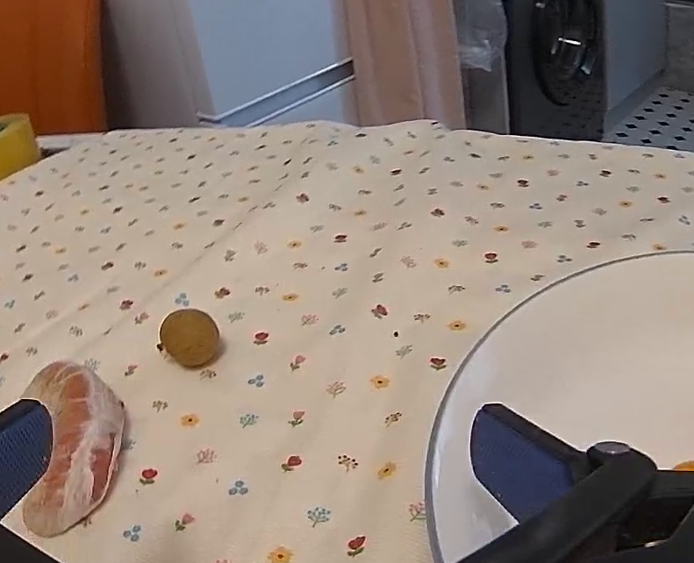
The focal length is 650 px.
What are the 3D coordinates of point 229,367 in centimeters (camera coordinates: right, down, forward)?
(-5.2, 3.9, 28.9)

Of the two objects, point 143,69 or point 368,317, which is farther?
point 143,69

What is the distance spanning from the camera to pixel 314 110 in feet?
3.83

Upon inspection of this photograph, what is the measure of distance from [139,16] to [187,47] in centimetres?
12.3

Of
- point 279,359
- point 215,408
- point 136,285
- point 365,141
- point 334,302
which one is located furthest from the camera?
point 365,141

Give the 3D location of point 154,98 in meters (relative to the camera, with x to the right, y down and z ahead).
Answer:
(-0.332, -0.321, 1.081)

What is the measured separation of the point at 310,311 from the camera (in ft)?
1.03

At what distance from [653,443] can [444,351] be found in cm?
10.0

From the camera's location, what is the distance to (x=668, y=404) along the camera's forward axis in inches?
8.75

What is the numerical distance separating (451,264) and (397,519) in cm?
15.5

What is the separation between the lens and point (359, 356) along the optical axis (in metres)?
0.28

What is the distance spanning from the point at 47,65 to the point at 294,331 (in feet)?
3.15

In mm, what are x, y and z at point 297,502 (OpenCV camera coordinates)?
(-16, 78, 222)

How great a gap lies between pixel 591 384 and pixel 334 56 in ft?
3.47

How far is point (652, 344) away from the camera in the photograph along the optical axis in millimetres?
235

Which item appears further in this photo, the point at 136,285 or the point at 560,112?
the point at 560,112

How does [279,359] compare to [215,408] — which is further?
[279,359]

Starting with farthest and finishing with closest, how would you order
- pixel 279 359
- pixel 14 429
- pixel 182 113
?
pixel 182 113, pixel 279 359, pixel 14 429

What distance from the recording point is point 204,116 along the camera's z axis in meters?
1.03

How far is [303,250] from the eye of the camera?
1.192ft

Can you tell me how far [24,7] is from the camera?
41.10 inches

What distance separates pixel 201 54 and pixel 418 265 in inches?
30.04

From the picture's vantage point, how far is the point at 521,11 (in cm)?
152.1
